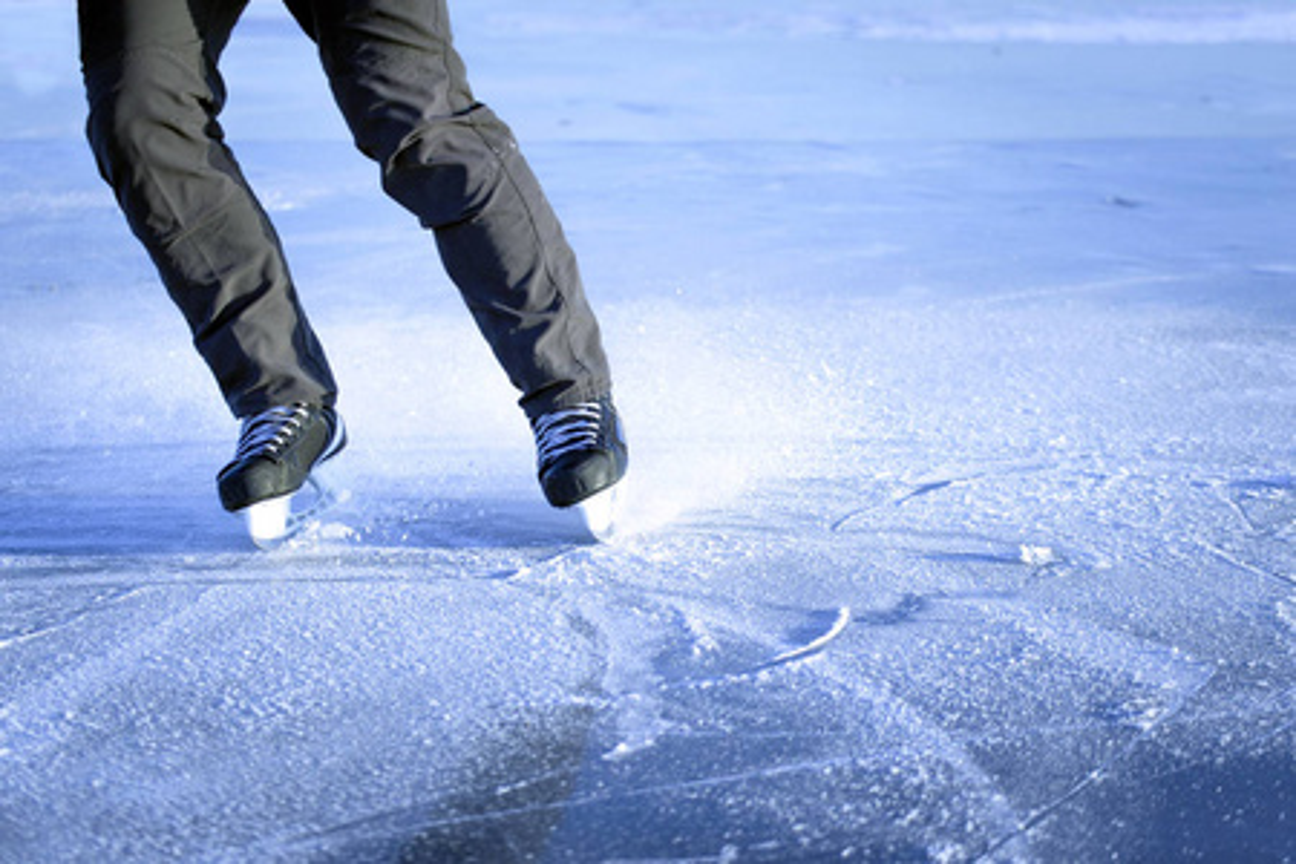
The skate blade @ [289, 514] has a depth from the camera of 3.41 meters.
The 3D distance between the skate blade @ [289, 514] and the ice skate @ [280, 470] comes to 0.10 meters.
